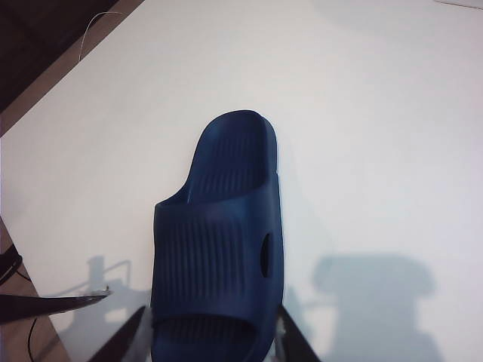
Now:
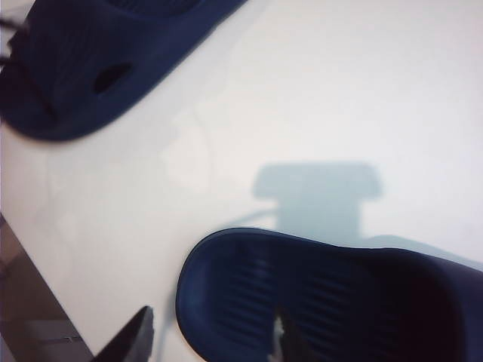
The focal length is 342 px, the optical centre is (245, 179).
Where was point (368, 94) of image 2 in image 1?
[388, 240]
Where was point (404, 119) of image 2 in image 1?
[425, 262]
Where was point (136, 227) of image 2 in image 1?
out of view
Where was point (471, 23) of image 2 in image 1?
[470, 173]
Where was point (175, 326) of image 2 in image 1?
out of view
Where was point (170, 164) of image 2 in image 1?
hidden
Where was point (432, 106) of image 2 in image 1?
[448, 250]
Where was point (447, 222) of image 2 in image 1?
out of view
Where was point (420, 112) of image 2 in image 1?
[438, 256]
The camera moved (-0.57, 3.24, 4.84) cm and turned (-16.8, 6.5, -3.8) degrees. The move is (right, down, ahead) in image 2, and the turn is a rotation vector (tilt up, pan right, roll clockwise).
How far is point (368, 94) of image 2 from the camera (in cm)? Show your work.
Match in image 1: (388, 240)
Lens distortion: small
With the camera's turn undone = (388, 240) rotated by (16.8, -6.5, 3.8) degrees = (342, 146)
Parallax in y = 146 - 94 = 52 px
Pixels from centre = 146 - 179 = -33 px
Depth = (focal length * move down - pixels from centre * move ahead) / parallax = (342 * 3.24 - (-33) * 4.84) / 52 = (1108.08 - (-159.72)) / 52 = 1267.8 / 52 = 24.4 cm
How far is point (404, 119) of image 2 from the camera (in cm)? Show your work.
Match in image 1: (425, 262)
Lens distortion: small
With the camera's turn undone = (425, 262) rotated by (16.8, -6.5, 3.8) degrees = (371, 168)
Parallax in y = 168 - 119 = 49 px
Pixels from centre = 168 - 179 = -11 px
Depth = (focal length * move down - pixels from centre * move ahead) / parallax = (342 * 3.24 - (-11) * 4.84) / 49 = (1108.08 - (-53.24)) / 49 = 1161.32 / 49 = 23.7 cm
